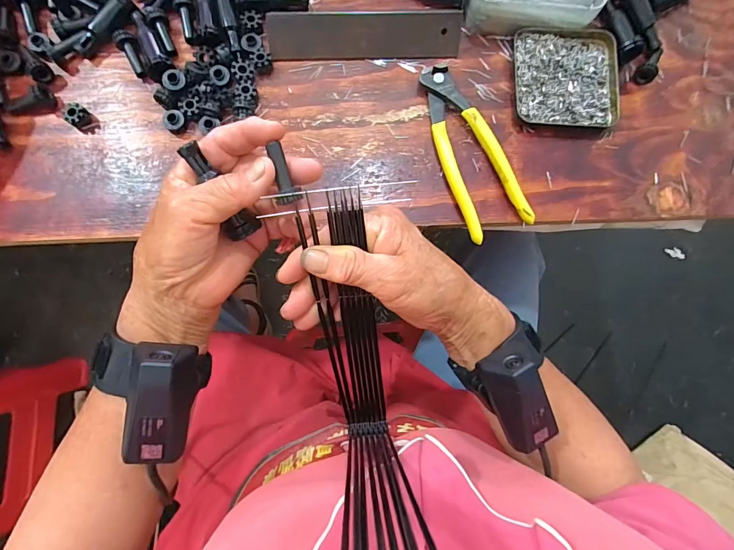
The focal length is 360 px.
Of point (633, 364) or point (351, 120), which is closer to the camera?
point (351, 120)

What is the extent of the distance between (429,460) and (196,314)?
0.18 metres

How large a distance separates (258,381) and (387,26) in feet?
1.39

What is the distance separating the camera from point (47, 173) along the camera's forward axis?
0.32m

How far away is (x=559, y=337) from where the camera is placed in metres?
1.02

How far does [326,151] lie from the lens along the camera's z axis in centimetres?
33.3

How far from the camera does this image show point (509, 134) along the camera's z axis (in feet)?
1.12

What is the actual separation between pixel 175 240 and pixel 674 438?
1238 millimetres

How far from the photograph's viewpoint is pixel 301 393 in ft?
1.60

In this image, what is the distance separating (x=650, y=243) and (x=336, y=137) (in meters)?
1.09

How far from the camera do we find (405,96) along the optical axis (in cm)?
34.3

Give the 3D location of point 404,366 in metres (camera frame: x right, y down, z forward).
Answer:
(0.051, 0.126, 0.504)

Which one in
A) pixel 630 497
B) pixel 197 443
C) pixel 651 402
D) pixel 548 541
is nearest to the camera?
pixel 548 541

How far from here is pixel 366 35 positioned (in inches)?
13.14

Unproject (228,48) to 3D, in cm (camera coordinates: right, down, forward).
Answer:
(-12.4, -20.2, 32.5)

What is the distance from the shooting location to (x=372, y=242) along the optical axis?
242mm

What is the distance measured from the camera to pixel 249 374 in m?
0.48

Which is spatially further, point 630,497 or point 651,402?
point 651,402

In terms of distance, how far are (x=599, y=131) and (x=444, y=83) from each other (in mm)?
153

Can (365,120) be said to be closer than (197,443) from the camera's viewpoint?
Yes

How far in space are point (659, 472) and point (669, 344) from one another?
334 mm

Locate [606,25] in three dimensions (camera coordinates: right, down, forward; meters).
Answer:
(0.229, -0.238, 0.348)

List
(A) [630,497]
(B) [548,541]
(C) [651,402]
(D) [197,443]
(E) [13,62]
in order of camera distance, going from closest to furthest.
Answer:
(B) [548,541], (A) [630,497], (E) [13,62], (D) [197,443], (C) [651,402]
